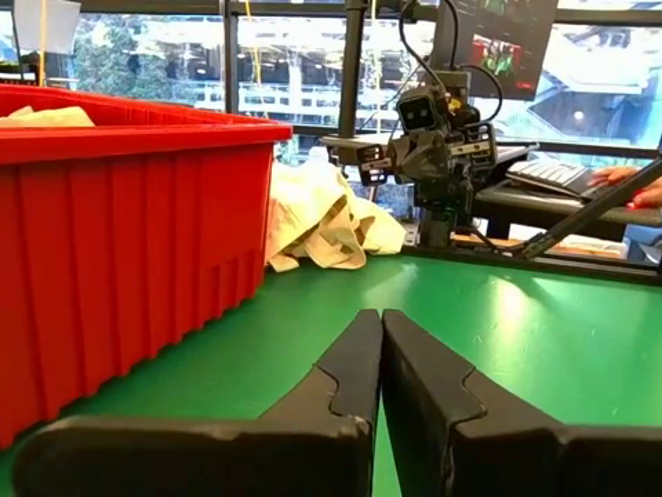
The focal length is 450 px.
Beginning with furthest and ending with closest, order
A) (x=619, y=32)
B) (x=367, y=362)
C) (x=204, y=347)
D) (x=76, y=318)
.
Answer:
(x=619, y=32), (x=204, y=347), (x=76, y=318), (x=367, y=362)

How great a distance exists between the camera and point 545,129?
340.3 cm

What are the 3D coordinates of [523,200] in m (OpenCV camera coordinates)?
(0.428, -0.106, 0.998)

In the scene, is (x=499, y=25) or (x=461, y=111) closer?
(x=461, y=111)

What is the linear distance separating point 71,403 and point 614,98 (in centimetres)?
388.2

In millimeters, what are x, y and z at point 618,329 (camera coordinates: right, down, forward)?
(357, 100, 553)

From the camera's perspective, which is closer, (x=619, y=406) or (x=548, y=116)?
(x=619, y=406)

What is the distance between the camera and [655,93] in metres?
3.20

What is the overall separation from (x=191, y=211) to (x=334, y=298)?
0.24m

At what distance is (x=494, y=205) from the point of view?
3.388ft

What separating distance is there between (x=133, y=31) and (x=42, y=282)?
397.9 cm

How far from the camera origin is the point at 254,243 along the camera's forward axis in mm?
526

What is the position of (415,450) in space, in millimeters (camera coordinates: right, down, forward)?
(14, 33, 73)

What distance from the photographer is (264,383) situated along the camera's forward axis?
408 mm

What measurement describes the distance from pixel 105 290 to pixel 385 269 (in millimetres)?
446

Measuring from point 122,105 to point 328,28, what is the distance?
318.9cm

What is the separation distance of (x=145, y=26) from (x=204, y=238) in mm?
3830

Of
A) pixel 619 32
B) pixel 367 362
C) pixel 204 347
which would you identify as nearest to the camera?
pixel 367 362

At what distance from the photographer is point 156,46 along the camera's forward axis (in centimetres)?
357.8

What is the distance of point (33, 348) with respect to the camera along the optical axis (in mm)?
295

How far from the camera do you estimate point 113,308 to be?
352 millimetres

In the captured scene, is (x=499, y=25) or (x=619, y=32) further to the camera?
(x=619, y=32)

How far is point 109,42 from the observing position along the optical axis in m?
3.60
